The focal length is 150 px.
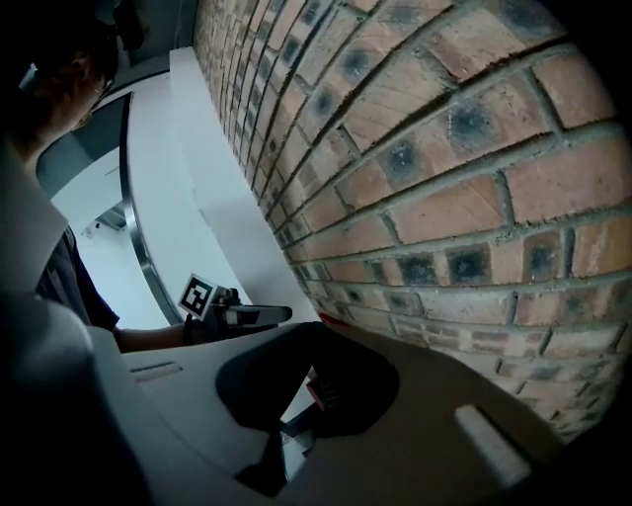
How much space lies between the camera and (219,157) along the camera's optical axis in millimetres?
474

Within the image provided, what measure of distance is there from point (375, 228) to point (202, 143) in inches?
28.78

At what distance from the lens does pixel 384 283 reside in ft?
0.720

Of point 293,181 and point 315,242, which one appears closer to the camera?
point 293,181

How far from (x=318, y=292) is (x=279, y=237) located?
0.698 feet

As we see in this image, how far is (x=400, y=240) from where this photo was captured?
0.168 meters

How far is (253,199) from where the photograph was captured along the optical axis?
0.510 m

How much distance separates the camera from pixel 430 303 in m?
0.167

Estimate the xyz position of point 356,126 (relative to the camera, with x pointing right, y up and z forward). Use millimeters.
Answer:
(48, 137, 138)

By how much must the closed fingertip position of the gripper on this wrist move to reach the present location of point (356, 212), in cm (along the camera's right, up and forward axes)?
(6.6, 10.3, 9.6)

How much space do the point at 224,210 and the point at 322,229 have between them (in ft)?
1.303

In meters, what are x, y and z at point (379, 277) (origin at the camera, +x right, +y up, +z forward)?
(0.102, -0.045, 0.222)

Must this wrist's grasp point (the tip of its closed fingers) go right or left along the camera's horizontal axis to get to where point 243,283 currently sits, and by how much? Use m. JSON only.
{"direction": "left", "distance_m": 0.246}

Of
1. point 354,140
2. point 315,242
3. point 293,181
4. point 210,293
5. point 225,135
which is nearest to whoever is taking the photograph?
point 354,140

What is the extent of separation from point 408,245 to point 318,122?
201mm

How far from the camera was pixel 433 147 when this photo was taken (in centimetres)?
9.6

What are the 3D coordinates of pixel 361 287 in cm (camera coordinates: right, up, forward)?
(8.9, -7.3, 26.9)

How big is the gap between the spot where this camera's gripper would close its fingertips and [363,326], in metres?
0.292

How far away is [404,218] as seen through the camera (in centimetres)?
15.2

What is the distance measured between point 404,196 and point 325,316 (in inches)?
18.85

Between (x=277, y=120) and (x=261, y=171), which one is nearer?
(x=277, y=120)

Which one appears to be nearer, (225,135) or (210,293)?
(210,293)

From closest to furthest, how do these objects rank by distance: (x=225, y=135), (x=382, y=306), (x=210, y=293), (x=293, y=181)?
(x=210, y=293), (x=382, y=306), (x=293, y=181), (x=225, y=135)

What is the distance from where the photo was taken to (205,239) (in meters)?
0.558

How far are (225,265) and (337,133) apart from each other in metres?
0.622

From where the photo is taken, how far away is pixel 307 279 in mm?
464

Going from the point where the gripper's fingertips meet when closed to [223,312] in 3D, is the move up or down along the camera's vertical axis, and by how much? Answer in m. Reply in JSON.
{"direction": "down", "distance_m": 0.054}
